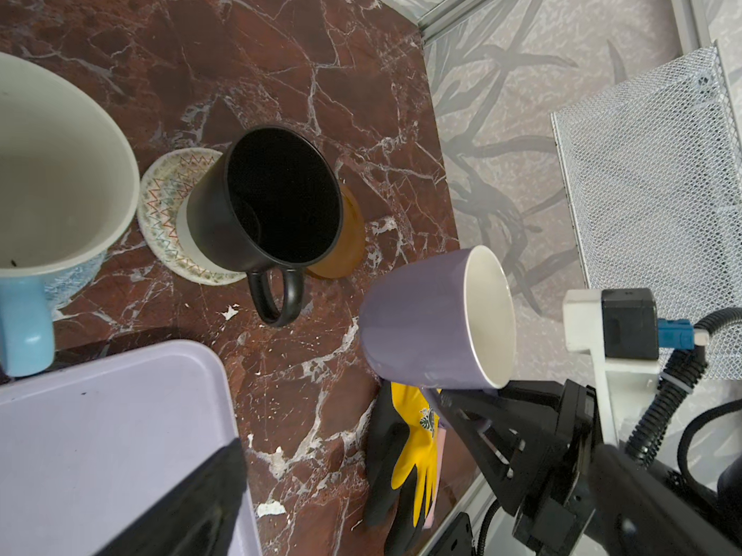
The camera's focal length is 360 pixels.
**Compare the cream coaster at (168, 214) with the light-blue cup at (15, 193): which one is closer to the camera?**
light-blue cup

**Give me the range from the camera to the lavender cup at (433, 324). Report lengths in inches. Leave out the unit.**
8.4

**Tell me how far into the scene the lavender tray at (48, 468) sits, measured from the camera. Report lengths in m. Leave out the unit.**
0.203

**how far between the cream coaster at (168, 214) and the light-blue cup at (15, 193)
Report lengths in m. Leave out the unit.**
0.078

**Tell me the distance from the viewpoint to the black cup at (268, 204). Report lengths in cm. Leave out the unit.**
30.5

